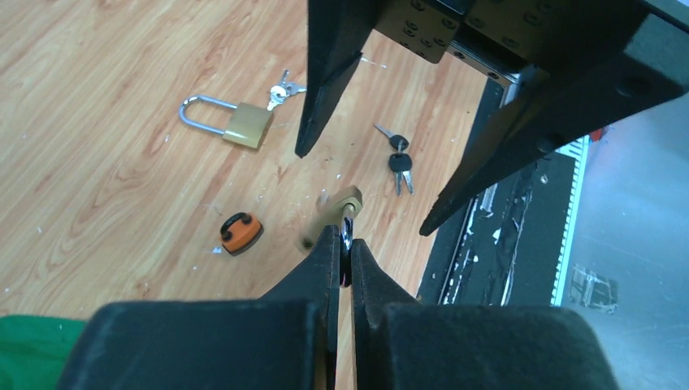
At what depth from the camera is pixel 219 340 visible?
1.28 inches

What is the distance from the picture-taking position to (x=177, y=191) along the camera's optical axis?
41.0cm

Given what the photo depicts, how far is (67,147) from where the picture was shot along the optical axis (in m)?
0.415

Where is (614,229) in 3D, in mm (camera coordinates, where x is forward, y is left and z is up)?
(447, -340, -40)

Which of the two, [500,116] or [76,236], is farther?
[76,236]

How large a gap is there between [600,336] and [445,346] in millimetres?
476

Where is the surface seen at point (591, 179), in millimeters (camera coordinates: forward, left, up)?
(472, -327, 26)

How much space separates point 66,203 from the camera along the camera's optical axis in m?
0.392

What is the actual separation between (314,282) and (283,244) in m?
0.316

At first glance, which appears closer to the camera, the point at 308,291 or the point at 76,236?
the point at 308,291

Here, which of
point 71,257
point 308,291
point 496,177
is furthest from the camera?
point 71,257

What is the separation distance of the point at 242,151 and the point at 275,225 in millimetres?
106

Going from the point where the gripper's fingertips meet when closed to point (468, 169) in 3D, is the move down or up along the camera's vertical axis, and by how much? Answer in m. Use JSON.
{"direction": "up", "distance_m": 0.032}

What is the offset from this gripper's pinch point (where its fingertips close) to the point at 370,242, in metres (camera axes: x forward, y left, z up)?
(0.262, -0.023, -0.033)

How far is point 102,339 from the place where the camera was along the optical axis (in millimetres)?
33

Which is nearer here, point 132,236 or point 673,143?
point 132,236

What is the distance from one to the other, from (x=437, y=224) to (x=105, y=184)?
0.401 m

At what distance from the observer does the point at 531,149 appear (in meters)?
0.131

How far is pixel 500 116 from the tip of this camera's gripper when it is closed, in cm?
9.1

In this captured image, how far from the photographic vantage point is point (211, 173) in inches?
16.60

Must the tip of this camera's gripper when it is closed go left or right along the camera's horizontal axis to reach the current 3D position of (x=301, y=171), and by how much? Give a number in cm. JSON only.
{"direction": "left", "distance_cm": 6.0}

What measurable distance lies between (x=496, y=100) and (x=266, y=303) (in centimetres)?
54.7

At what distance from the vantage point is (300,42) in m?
0.508

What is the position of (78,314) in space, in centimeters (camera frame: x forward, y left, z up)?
(35.3, 27.8, -11.8)

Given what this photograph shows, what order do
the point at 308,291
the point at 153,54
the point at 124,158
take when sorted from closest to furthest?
the point at 308,291, the point at 124,158, the point at 153,54

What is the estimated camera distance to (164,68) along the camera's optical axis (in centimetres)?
47.0

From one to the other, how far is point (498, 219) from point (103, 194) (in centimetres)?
47.2
